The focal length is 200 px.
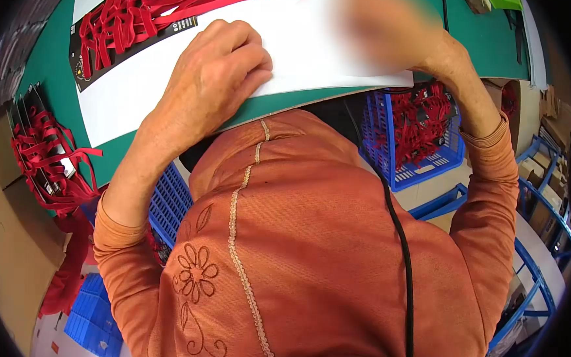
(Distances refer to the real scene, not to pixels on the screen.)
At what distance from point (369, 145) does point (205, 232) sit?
0.87m

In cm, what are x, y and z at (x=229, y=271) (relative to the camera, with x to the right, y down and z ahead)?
(-4.3, 7.3, 14.1)

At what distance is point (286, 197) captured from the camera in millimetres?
175

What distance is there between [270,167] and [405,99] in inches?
29.27

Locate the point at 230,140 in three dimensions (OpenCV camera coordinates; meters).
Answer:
(-0.087, -0.060, 0.309)

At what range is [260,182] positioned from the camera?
20.1cm

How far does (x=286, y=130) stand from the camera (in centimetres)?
28.9

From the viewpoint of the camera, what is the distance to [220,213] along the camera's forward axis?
0.17 meters

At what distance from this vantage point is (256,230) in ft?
0.53

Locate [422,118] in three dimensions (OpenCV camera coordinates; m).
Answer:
(0.564, -0.245, 0.657)

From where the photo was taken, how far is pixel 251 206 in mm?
176

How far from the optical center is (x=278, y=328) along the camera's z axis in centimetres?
11.0

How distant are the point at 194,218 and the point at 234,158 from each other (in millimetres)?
107

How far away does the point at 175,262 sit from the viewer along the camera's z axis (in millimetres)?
163

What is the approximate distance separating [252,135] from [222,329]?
257 millimetres

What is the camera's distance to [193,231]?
6.45 inches
